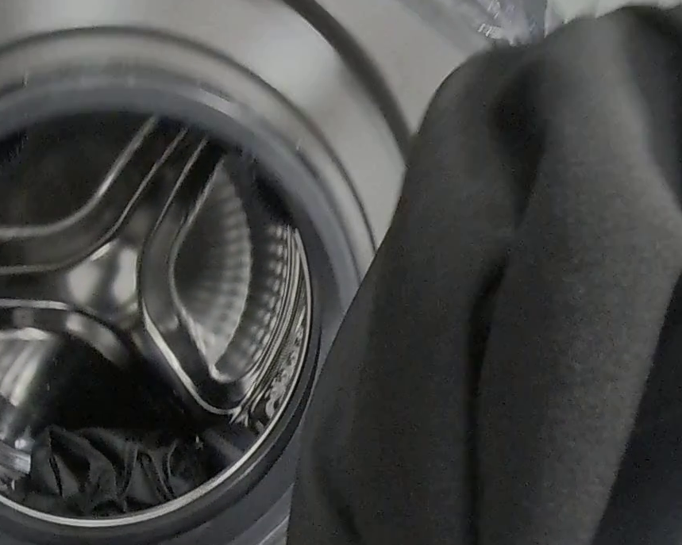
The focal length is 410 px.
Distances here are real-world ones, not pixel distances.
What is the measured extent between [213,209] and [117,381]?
0.771 ft

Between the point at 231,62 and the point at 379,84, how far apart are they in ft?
0.303

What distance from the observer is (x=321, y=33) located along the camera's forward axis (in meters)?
0.248

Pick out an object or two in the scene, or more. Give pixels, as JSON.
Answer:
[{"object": "garment", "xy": [560, 353]}]

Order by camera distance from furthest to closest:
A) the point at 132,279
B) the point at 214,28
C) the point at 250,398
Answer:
the point at 250,398 > the point at 132,279 > the point at 214,28

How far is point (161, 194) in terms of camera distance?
0.489m

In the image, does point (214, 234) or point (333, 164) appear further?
point (214, 234)

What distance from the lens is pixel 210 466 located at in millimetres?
443

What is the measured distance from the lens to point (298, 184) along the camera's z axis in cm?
26.0

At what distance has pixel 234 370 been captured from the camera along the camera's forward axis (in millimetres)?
590

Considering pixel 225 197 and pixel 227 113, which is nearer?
pixel 227 113

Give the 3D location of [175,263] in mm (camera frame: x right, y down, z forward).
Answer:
(-198, -14, 512)

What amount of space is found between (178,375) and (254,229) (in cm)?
21.4

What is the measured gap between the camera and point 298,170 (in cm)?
25.7

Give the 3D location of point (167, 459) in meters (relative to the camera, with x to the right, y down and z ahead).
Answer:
(-0.177, 0.168, 0.382)

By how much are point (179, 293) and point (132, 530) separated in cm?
28.5

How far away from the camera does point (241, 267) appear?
1.940 feet

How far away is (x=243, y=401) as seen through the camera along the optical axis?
0.594m
